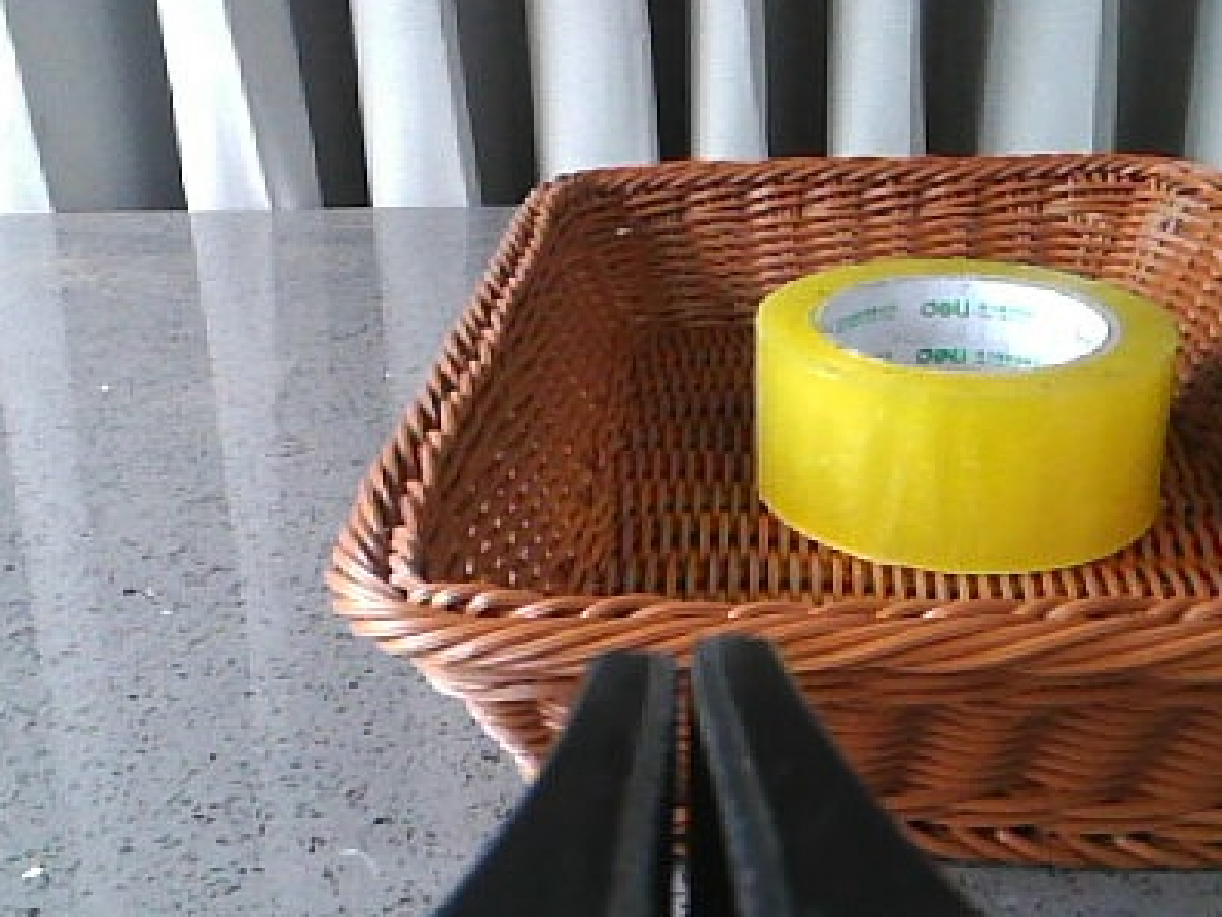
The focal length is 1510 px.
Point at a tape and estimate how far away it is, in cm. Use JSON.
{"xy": [961, 412], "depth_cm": 35.9}
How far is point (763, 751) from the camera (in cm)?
9.1
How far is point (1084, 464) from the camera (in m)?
0.369
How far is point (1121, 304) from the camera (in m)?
0.415
